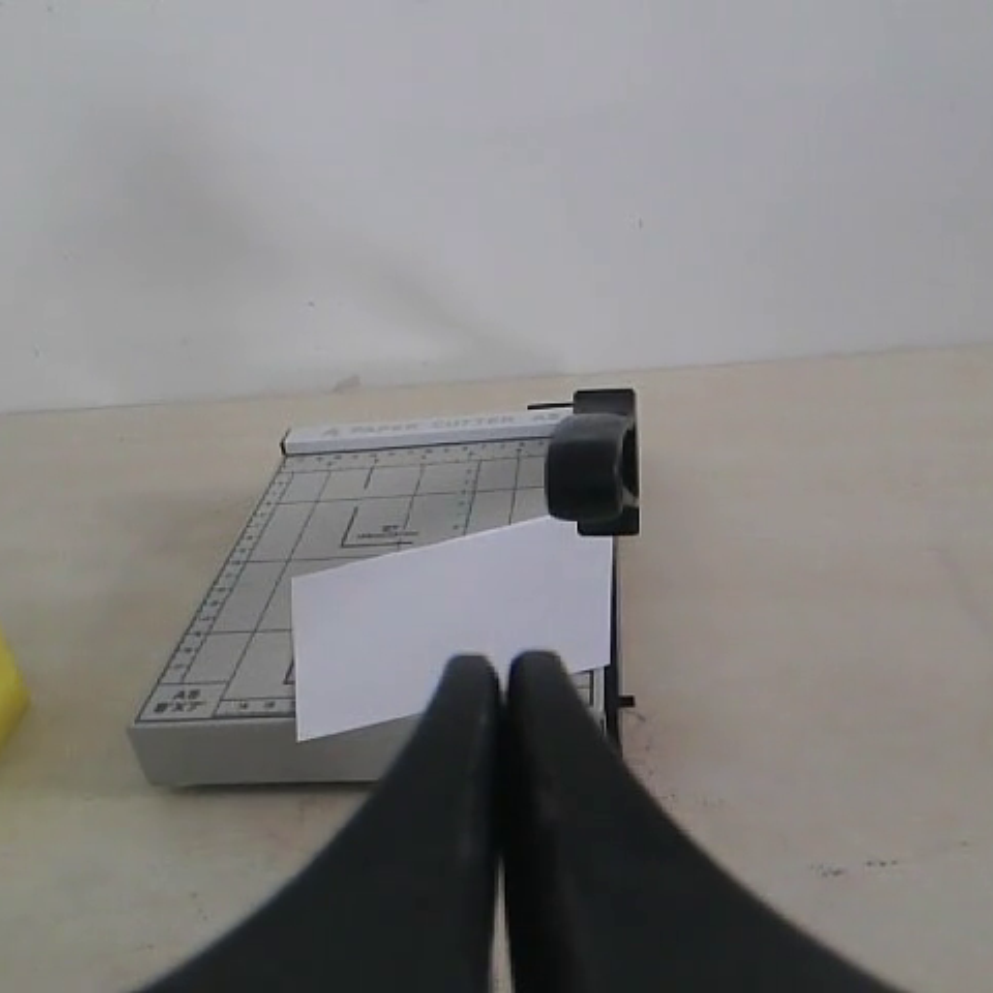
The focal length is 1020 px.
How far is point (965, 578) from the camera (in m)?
0.456
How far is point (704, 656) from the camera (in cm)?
43.2
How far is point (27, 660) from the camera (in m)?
0.495
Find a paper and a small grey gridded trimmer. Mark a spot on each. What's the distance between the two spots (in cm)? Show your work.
Paper: pixel (379, 625), depth: about 41.4 cm
Small grey gridded trimmer: pixel (356, 491), depth: about 51.9 cm
Gap across the image: about 5.7 cm
Depth gap = 51.9 - 41.4 = 10.5 cm
Total distance = sqrt(gap across the image^2 + depth gap^2) = sqrt(5.7^2 + 10.5^2) = 11.9 cm
